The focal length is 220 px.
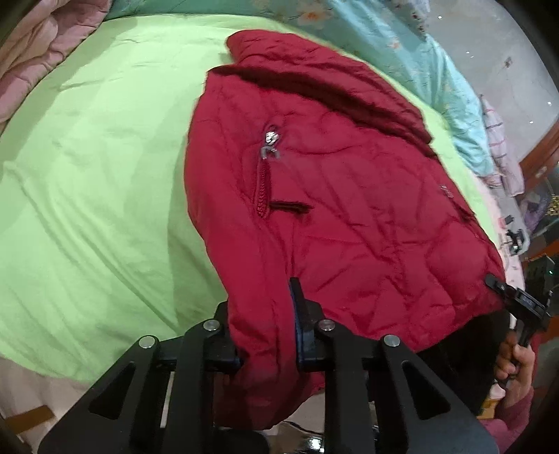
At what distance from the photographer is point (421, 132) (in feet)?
1.06

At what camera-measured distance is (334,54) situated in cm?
28.3

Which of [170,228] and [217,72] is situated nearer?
[170,228]

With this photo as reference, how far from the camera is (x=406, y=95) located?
0.59m

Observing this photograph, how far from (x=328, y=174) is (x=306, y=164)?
0.083 ft

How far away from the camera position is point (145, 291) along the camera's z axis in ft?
0.48

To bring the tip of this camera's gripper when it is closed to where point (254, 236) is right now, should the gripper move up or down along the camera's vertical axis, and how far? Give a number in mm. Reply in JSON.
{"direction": "up", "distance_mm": 31}

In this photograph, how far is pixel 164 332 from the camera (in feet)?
0.49

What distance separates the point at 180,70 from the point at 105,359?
0.41 m

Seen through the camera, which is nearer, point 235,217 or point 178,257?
point 235,217

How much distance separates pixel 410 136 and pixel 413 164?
0.09 m

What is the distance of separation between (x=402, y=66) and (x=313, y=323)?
0.92 metres

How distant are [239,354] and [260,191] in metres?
0.12

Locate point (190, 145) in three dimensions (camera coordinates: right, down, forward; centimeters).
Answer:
(-5.9, -6.2, 14.4)

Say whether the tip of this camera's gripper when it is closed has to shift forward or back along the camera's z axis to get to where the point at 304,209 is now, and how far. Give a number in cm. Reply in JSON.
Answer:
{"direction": "forward", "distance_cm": 4.8}

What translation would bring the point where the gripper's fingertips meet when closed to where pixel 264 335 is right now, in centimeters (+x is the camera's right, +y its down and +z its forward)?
(-0.2, 0.7, -5.3)

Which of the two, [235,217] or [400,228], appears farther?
[400,228]

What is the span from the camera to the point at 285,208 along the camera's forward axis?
0.565 ft

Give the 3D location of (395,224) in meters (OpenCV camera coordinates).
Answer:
(0.142, -0.006, 0.213)

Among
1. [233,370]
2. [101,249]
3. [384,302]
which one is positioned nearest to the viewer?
[233,370]

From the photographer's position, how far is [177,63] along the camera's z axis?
0.27 meters

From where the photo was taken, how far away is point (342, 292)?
16.3 centimetres

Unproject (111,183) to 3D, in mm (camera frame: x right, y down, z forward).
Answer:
(-150, -43, 163)

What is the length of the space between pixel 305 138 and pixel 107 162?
0.707ft

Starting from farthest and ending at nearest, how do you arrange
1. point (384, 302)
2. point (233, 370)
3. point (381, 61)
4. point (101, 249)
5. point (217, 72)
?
point (381, 61) > point (217, 72) > point (384, 302) > point (101, 249) > point (233, 370)

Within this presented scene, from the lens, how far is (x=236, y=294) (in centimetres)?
9.0

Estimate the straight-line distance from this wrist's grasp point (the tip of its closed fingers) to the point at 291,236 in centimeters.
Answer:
5.1
